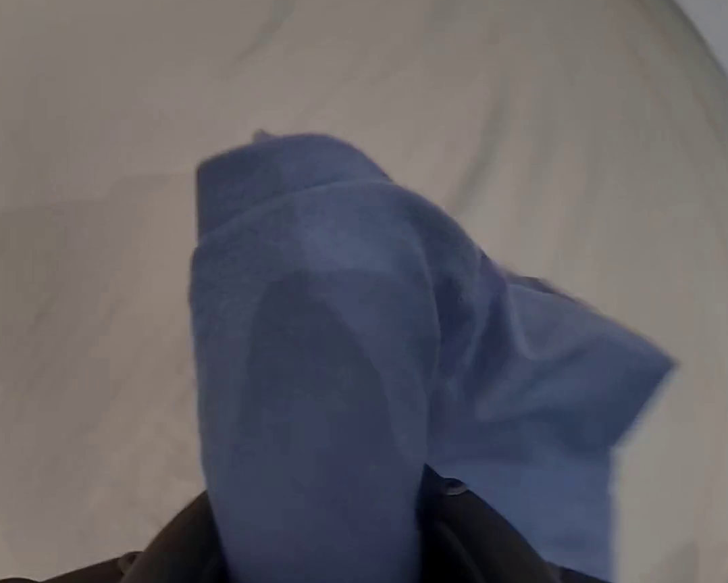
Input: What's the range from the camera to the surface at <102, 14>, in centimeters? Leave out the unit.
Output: 14.6
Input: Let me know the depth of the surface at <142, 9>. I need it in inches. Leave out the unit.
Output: 6.1
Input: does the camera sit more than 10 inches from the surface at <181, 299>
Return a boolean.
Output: false
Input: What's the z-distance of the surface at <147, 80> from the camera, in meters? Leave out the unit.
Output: 0.149
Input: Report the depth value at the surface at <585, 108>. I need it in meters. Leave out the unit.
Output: 0.265
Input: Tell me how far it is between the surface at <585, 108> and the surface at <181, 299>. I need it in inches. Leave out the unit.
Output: 12.8
